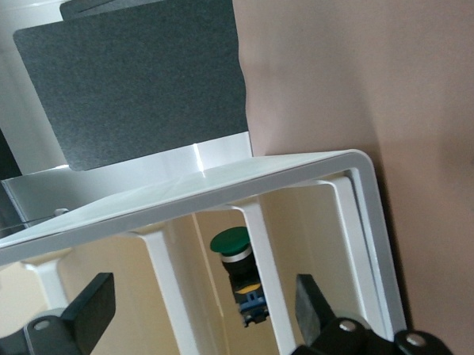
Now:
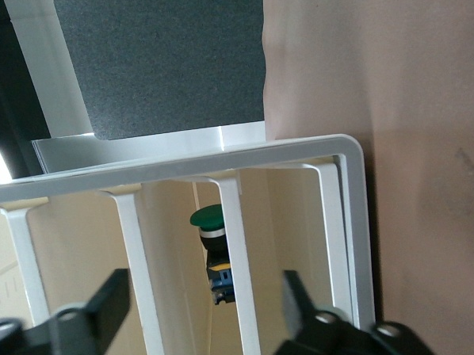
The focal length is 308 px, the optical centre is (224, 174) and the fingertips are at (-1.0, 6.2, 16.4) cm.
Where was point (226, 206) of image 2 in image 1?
[253, 229]
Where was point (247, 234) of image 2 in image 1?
[274, 253]
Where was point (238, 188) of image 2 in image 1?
[261, 211]
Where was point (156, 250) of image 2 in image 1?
[185, 283]
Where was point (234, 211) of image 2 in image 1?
[260, 233]
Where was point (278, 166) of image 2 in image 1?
[295, 185]
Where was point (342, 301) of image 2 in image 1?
[370, 308]
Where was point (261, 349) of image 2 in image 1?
out of view
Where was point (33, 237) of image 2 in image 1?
[66, 288]
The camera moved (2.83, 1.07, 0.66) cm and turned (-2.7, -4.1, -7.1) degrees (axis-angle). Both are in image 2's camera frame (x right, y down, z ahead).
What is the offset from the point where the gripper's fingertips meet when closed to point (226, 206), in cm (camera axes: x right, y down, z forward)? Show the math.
In image 1: (253, 229)
Lens distortion: small
Corrected for the turn = (253, 229) rotated by (2.7, 4.1, 7.1) degrees = (269, 219)
Disparity in x = 269 - 226 = 43 px
Pixels from centre = 269 - 224 = 45 px
Depth = (focal length * move right - pixels from centre * move ahead) / disparity = (308 * 2.83 - 45 * 0.66) / 43 = (871.64 - 29.7) / 43 = 841.94 / 43 = 19.6 cm
Right of the camera = (x - centre x) * depth / focal length = (226 - 224) * 19.6 / 308 = 0.1 cm
Down from the camera = (y - centre y) * depth / focal length = (206 - 174) * 19.6 / 308 = 2.0 cm
From the fingertips = (right, down, depth) - fingertips = (0.1, 2.0, 19.6) - (-1.0, 6.2, 16.4) = (1.1, -4.2, 3.2) cm
Between the fingers? no
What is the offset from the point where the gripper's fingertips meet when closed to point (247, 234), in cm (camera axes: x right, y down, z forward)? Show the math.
In image 1: (274, 253)
Lens distortion: small
Corrected for the turn = (274, 253) rotated by (2.7, 4.1, 7.1) degrees = (287, 246)
Disparity in x = 287 - 247 = 40 px
Pixels from centre = 287 - 224 = 63 px
Depth = (focal length * move right - pixels from centre * move ahead) / disparity = (308 * 2.83 - 63 * 0.66) / 40 = (871.64 - 41.58) / 40 = 830.06 / 40 = 20.8 cm
Right of the camera = (x - centre x) * depth / focal length = (247 - 224) * 20.8 / 308 = 1.6 cm
Down from the camera = (y - centre y) * depth / focal length = (234 - 174) * 20.8 / 308 = 4.1 cm
From the fingertips = (right, down, depth) - fingertips = (1.6, 4.1, 20.8) - (-1.0, 6.2, 16.4) = (2.6, -2.1, 4.4) cm
Between the fingers? no
